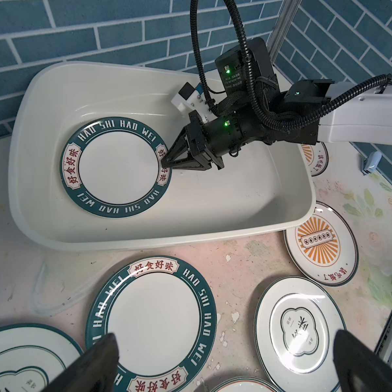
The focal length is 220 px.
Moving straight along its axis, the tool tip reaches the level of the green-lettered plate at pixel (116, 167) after 33.7 centimeters.
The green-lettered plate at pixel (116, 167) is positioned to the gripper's left.
